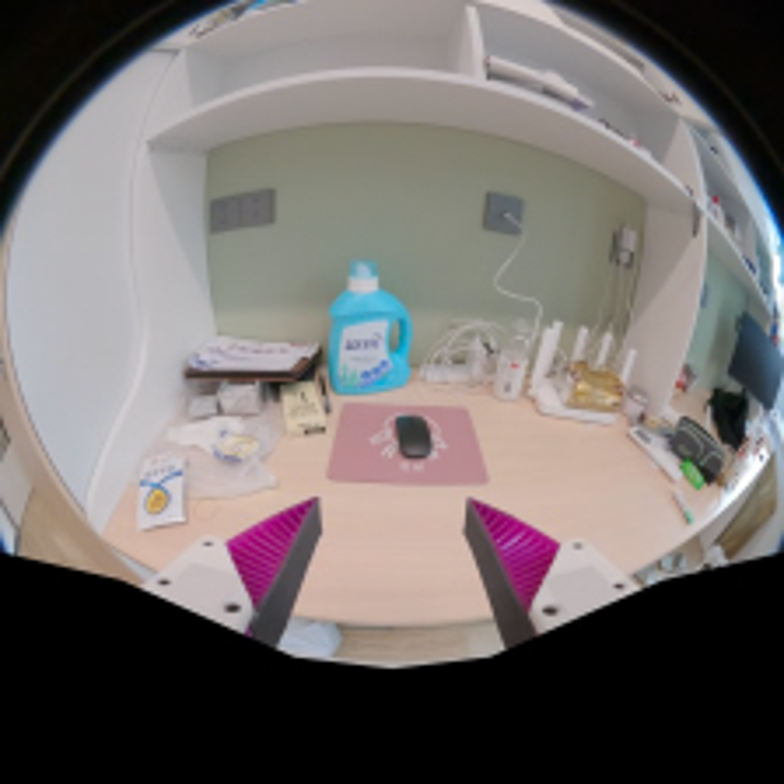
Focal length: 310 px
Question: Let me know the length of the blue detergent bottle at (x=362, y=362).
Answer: 10.3 in.

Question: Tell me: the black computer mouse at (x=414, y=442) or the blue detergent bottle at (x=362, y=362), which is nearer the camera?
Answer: The black computer mouse.

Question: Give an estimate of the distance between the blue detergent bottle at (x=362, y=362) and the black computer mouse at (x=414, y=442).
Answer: 8.0 in.

